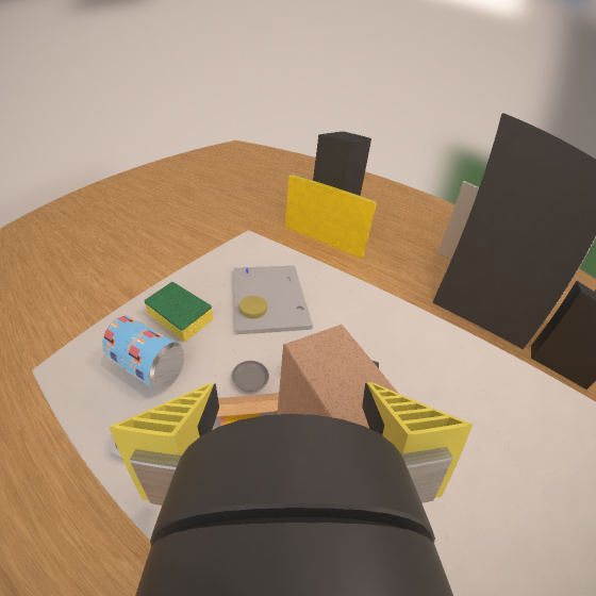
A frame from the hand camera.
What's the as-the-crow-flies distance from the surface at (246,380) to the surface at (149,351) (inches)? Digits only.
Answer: 5.7
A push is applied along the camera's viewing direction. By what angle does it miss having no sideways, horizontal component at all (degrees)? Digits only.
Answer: 49
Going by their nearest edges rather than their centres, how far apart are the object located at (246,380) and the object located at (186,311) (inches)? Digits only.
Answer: 3.9
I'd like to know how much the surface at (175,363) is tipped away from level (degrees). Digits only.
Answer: 90
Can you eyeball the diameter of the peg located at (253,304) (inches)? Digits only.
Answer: 1.9
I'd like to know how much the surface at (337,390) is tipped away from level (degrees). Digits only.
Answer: 0
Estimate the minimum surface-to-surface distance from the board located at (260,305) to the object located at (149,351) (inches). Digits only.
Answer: 3.9
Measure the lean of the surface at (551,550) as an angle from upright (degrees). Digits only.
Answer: 90
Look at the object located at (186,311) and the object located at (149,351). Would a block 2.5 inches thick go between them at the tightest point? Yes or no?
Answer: no
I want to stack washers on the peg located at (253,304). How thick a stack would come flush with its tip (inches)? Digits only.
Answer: 0.4
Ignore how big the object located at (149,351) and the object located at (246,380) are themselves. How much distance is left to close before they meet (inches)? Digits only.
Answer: 2.9
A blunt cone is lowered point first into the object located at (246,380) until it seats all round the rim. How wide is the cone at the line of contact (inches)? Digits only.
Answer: 2.0
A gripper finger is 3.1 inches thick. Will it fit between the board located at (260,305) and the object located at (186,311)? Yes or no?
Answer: no
